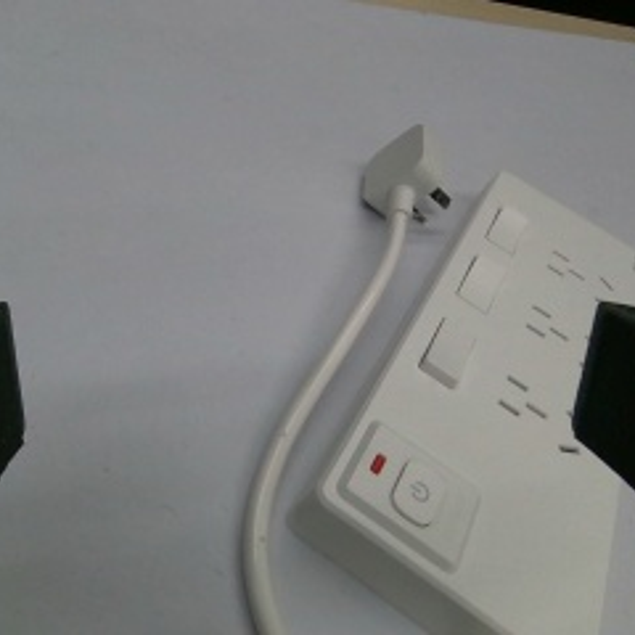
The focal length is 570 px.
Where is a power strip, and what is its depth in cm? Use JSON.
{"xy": [459, 509], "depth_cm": 16.1}
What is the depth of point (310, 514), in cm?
16.0
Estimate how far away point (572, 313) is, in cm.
23.0
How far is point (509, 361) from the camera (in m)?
0.204
